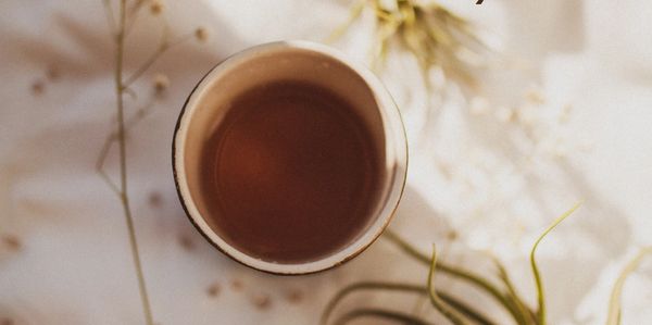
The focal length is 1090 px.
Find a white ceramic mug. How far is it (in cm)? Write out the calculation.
Pixel: (297, 70)
Endpoints: (177, 124), (405, 146)
Size in the image = sqrt((405 - 177)^2 + (146 - 124)^2) = 229 px
True size ≈ 8.2 cm
Distance from the camera = focal length * true size / size in the image = 1090 * 8.2 / 229 = 39.0 cm
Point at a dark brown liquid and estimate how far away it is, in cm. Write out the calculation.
Pixel: (290, 173)
Endpoints: (273, 260), (308, 84)
Size in the image = sqrt((308 - 273)^2 + (260 - 84)^2) = 179 px
True size ≈ 6.7 cm
Distance from the camera = focal length * true size / size in the image = 1090 * 6.7 / 179 = 40.8 cm
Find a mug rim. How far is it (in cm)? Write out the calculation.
Pixel: (350, 247)
Endpoints: (172, 142), (404, 182)
Size in the image = sqrt((404 - 172)^2 + (182 - 142)^2) = 235 px
True size ≈ 8.1 cm
Distance from the camera = focal length * true size / size in the image = 1090 * 8.1 / 235 = 37.6 cm
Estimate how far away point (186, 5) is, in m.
0.43
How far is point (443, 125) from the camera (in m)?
0.44
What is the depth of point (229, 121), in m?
0.41
